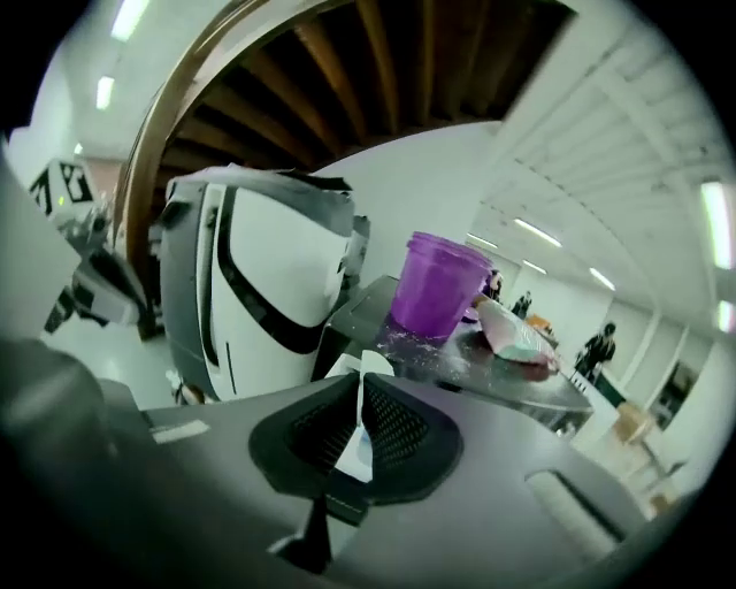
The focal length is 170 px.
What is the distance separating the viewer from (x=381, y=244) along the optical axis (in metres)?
1.59

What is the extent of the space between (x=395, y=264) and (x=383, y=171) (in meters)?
0.86

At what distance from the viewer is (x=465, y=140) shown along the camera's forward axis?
1158mm

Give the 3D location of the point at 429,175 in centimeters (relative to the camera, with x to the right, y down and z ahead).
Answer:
(56.3, -100.9, 132.9)

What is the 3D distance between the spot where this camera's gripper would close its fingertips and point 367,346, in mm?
123

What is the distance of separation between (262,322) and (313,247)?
243 millimetres

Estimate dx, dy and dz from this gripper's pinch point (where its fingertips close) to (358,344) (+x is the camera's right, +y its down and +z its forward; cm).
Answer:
(-0.4, 2.4, 12.8)

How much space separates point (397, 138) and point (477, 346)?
1.75 m

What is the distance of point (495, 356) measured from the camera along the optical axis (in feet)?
0.97

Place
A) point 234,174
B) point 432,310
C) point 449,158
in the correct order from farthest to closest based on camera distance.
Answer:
point 449,158 → point 234,174 → point 432,310

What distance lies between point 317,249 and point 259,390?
511 millimetres

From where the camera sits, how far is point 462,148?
119.1 centimetres

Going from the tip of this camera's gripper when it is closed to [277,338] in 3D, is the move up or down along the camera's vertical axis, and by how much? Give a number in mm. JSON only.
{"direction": "down", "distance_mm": 87}

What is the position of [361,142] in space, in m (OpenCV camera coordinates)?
(-0.038, -1.315, 1.279)

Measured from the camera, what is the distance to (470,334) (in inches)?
14.67

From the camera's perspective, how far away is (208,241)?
1.179ft

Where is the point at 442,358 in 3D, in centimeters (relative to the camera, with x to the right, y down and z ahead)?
(11.6, 10.5, 24.1)

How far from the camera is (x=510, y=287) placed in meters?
4.05

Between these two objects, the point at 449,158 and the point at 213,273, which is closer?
the point at 213,273

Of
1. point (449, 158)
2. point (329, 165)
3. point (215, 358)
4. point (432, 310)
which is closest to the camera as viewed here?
point (432, 310)

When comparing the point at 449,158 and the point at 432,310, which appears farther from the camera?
the point at 449,158

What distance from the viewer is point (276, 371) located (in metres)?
0.48

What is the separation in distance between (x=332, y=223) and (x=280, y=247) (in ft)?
0.50

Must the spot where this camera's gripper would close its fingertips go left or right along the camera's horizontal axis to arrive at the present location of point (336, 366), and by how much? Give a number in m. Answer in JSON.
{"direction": "left", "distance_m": 0.038}

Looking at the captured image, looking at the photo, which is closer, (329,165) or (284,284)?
(284,284)

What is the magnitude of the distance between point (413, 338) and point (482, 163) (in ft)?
6.00

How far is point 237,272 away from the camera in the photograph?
385mm
